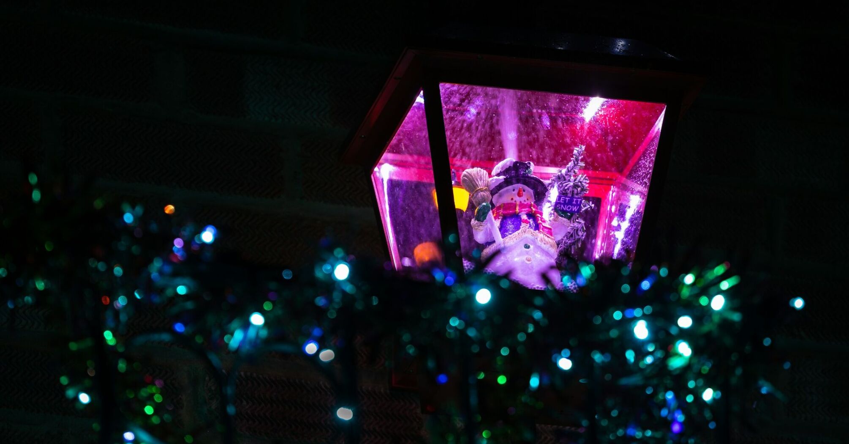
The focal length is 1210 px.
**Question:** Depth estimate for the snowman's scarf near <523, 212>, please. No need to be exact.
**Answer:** 60 cm from the camera.

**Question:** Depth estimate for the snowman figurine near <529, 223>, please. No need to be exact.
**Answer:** 60 cm from the camera.

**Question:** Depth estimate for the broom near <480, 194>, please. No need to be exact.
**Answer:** 60 cm from the camera.

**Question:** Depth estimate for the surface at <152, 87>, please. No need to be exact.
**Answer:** 76 cm from the camera.

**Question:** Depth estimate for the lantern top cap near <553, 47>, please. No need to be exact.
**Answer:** 57 cm from the camera.

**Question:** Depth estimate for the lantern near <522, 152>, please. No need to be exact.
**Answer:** 60 cm from the camera.

